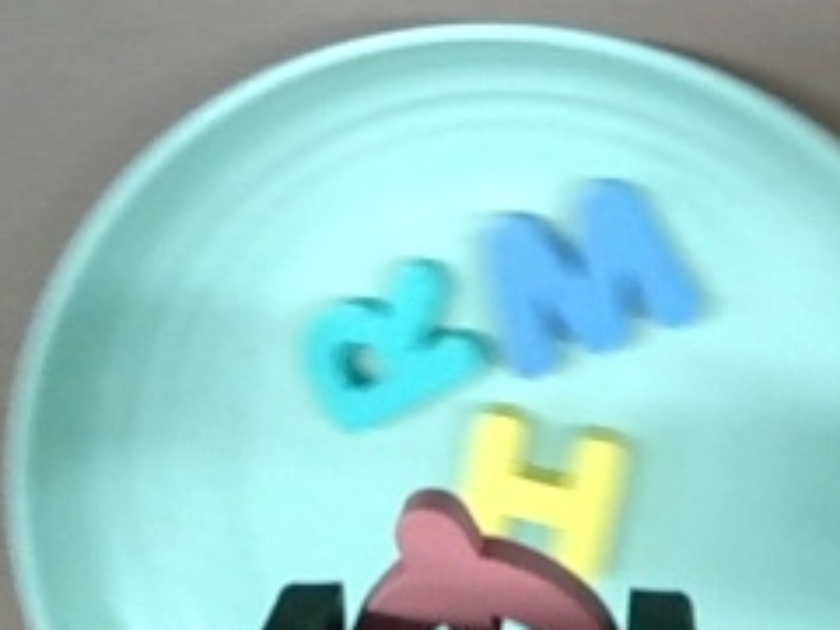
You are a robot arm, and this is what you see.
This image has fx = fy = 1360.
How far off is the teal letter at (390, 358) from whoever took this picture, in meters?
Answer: Around 0.273 meters.
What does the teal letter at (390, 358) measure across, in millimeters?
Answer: Around 30 millimeters.
